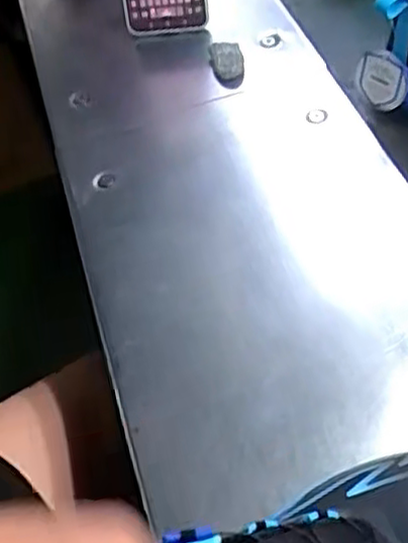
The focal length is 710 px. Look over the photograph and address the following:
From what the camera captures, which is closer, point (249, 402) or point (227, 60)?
point (249, 402)

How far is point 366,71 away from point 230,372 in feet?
0.917

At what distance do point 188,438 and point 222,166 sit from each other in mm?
205

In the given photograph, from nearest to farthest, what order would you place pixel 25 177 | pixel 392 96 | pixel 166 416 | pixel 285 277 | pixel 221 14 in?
pixel 166 416 → pixel 285 277 → pixel 392 96 → pixel 221 14 → pixel 25 177

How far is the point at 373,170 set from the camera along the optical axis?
0.600 meters

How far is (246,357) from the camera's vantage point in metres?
0.432

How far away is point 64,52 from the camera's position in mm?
636

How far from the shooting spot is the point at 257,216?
0.493 meters

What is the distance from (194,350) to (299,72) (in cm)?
28.0

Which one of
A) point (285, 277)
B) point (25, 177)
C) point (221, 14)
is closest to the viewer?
point (285, 277)

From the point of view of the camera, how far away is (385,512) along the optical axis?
0.317 meters

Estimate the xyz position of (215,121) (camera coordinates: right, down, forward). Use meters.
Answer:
(0.009, -0.118, 0.552)

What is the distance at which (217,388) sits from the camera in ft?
1.380

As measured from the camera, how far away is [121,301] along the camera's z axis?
469 mm

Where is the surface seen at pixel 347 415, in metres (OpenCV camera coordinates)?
(0.083, 0.083, 0.416)

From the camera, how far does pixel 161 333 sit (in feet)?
1.460

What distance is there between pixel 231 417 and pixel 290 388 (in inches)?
1.56

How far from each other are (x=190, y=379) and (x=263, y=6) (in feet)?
1.255

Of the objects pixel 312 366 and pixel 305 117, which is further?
pixel 305 117

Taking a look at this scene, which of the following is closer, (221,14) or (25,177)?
(221,14)

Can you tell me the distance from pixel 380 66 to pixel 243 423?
30.2cm

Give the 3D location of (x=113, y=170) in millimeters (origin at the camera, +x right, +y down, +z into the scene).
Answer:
(-70, -79, 550)

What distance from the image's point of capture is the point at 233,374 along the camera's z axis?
0.425 metres
